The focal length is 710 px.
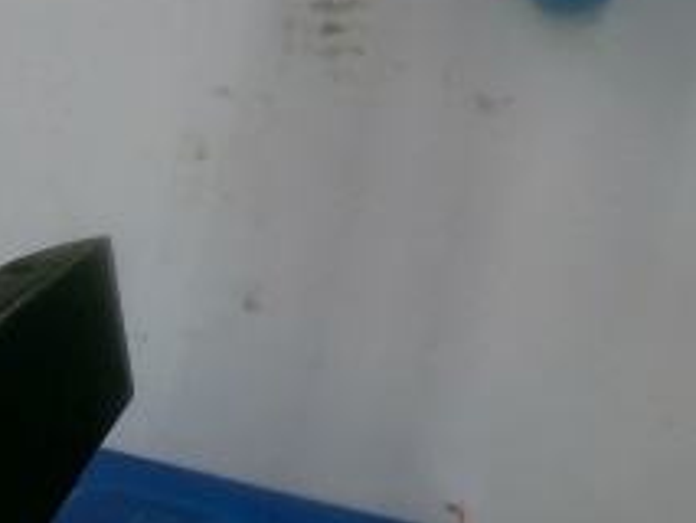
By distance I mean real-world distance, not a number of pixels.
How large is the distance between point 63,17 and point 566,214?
0.264 metres

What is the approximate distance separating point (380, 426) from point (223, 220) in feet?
0.401

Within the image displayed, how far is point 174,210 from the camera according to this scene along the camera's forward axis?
0.350m

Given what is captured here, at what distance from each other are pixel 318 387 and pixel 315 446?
0.028m

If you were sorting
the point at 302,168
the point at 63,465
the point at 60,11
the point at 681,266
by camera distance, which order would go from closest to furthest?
1. the point at 63,465
2. the point at 681,266
3. the point at 302,168
4. the point at 60,11

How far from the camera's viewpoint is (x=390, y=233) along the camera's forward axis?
12.92 inches

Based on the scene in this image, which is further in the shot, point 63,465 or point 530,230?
point 530,230

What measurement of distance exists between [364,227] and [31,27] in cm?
19.7

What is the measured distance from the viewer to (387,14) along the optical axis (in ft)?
1.067

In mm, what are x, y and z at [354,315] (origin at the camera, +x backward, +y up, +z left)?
(-333, -25, -4)

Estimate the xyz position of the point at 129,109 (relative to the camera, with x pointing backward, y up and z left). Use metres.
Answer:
(-0.353, 0.075, 0.106)

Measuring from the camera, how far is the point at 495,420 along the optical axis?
32.1 centimetres

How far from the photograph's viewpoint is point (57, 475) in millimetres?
83

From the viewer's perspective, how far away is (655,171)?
0.303 metres

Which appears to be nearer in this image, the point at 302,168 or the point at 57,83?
the point at 302,168

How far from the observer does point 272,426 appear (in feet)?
1.123

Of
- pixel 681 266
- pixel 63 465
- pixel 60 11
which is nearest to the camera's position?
pixel 63 465

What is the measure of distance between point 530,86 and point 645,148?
0.058 m

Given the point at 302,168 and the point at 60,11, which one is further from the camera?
the point at 60,11

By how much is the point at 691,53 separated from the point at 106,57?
0.275 m

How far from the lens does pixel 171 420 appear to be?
35.3cm

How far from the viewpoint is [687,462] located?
0.304 m

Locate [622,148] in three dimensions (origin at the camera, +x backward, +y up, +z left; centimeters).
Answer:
(-30.6, 5.0, -12.2)
